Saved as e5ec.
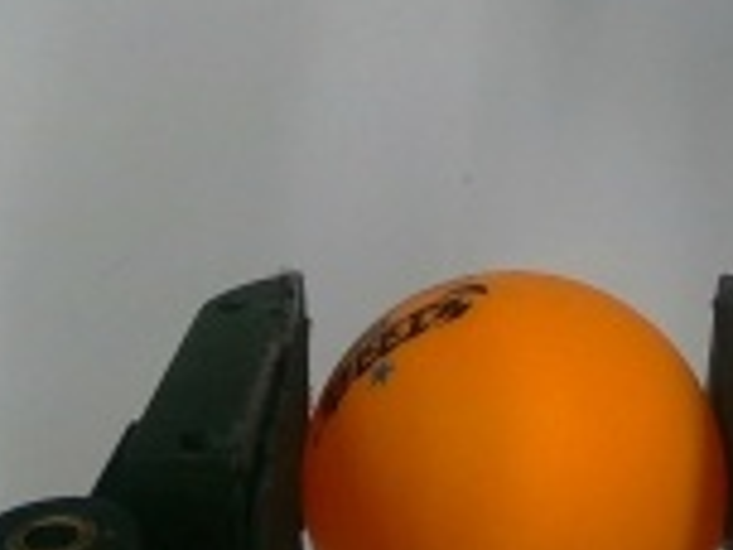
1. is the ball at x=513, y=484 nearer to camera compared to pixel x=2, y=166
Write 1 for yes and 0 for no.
1
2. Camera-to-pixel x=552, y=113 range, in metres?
0.246 m
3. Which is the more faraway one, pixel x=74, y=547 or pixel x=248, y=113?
pixel x=248, y=113
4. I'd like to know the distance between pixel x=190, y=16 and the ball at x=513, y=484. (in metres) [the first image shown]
0.222 m
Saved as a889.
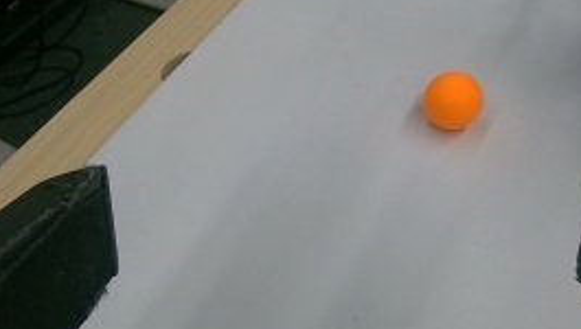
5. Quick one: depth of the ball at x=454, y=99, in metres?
0.312 m
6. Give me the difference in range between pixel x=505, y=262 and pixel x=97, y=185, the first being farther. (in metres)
0.199 m
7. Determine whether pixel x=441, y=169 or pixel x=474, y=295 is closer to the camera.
pixel x=474, y=295
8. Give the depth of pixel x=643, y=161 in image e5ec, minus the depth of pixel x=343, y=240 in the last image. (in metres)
-0.067 m
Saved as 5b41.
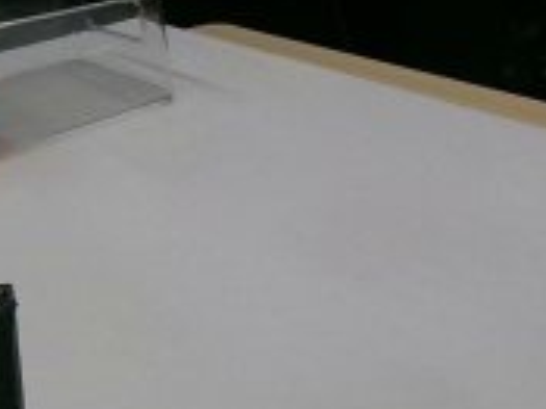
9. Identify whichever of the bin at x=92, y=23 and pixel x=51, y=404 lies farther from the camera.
the bin at x=92, y=23
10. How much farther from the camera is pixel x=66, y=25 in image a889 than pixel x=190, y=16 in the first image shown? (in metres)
1.451 m
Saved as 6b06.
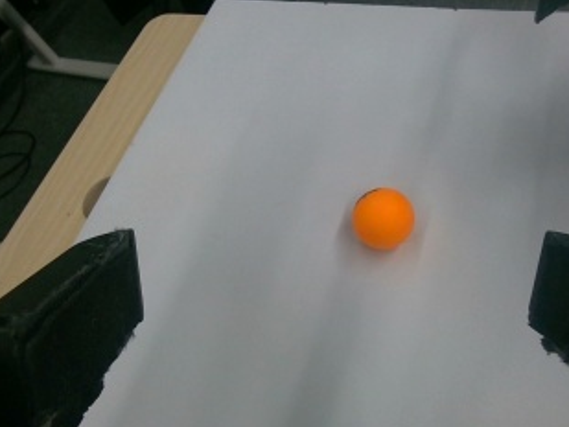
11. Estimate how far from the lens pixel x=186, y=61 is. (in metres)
0.406 m
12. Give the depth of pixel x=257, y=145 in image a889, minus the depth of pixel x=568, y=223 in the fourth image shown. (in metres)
0.111 m
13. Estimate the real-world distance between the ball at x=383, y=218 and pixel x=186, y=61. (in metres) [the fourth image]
0.274 m
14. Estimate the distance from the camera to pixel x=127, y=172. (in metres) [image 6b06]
0.359 m
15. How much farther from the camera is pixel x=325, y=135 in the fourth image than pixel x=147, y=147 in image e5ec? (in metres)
0.062 m
